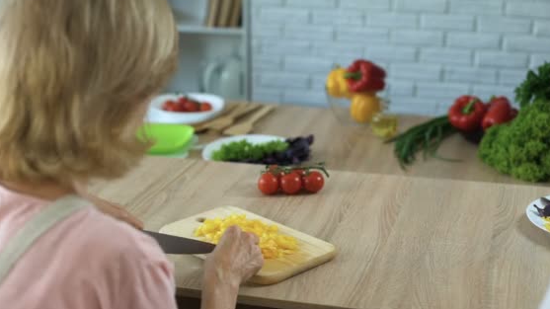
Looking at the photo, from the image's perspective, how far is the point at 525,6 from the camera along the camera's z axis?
3989 millimetres

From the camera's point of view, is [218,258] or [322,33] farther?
[322,33]

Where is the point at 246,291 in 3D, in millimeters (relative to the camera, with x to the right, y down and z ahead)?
(-52, 251, 1485)

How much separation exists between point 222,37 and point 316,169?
8.57 ft

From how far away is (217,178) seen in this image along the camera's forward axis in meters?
2.08

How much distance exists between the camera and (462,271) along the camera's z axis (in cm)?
155

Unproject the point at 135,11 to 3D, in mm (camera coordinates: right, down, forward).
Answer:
(-182, -187, 1064)

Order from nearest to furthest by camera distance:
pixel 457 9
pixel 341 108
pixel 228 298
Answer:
pixel 228 298 → pixel 341 108 → pixel 457 9

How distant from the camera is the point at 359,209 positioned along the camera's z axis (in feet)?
6.13

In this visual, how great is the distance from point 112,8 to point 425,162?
1676 mm

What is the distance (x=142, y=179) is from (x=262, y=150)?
500 mm

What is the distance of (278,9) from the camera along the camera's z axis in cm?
428

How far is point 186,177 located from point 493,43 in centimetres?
247

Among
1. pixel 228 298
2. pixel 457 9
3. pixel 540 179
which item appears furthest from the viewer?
pixel 457 9

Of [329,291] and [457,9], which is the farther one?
[457,9]

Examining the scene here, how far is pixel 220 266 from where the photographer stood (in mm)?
1472

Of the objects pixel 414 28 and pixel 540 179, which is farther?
pixel 414 28

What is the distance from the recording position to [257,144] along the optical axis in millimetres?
2490

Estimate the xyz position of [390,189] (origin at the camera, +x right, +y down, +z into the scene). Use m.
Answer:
(0.28, 0.08, 2.00)

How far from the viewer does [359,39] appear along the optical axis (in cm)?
422

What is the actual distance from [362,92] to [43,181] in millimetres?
1873

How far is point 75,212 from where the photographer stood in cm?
108

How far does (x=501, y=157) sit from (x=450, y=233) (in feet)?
2.41
